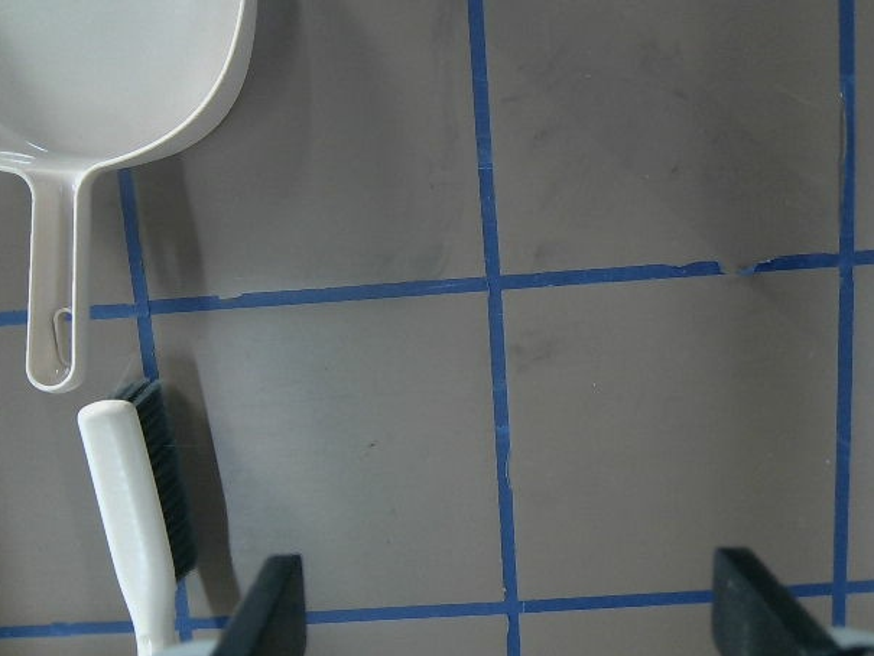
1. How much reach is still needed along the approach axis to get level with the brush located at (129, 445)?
0.261 m
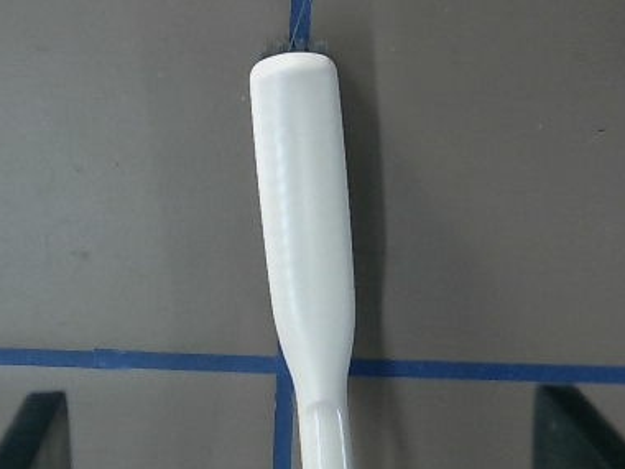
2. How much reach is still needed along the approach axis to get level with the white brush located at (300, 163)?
0.171 m
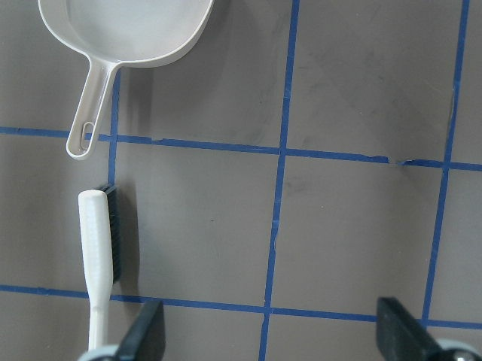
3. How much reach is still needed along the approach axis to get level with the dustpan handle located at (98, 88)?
0.287 m
